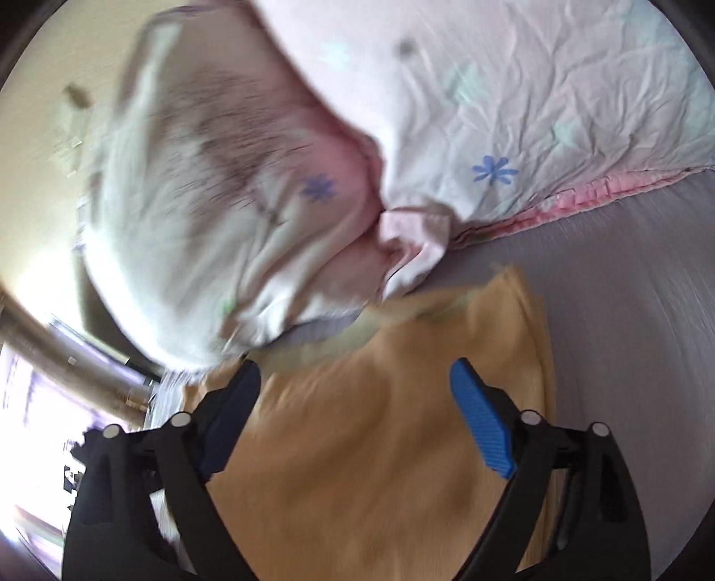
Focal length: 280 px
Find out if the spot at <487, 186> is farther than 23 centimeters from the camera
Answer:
No.
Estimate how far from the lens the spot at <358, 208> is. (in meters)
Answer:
0.217 meters.
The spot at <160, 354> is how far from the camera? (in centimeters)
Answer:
34.9 centimeters.
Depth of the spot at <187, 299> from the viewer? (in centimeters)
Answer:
25.2 centimeters.
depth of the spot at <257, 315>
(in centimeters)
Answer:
26.7 centimeters.
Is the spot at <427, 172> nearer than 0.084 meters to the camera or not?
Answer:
No.
